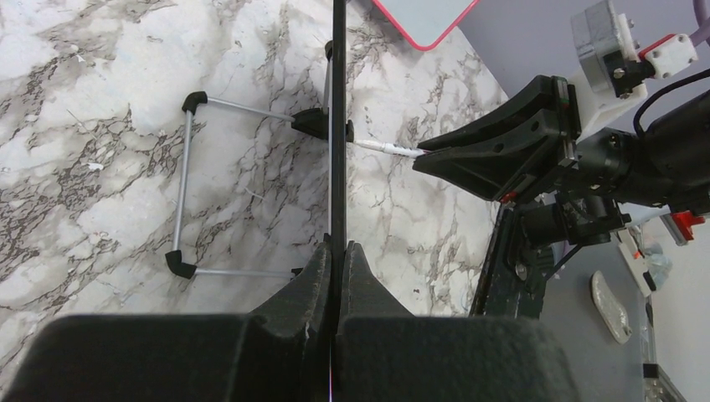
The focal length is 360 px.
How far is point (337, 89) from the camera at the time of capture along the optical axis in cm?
15.5

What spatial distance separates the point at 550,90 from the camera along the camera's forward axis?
271 mm

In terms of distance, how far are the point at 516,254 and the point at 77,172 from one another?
551mm

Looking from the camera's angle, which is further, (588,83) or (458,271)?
(458,271)

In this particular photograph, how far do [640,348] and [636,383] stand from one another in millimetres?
102

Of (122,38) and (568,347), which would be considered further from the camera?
(568,347)

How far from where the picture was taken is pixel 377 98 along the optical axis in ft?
1.555

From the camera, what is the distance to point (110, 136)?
0.878 feet

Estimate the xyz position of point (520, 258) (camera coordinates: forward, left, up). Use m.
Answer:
(0.567, -0.254, -0.083)

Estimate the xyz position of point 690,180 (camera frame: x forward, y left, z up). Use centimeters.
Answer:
(25.3, -23.4, 1.8)

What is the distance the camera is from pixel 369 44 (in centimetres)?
49.7

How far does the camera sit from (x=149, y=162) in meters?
0.279

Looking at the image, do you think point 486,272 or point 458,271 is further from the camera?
point 486,272

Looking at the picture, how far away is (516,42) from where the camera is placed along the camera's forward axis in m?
0.704

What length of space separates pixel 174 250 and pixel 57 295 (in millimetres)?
71

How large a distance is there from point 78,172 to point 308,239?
7.35 inches

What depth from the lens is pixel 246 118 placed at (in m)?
0.344

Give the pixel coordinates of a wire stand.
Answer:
(183, 182)
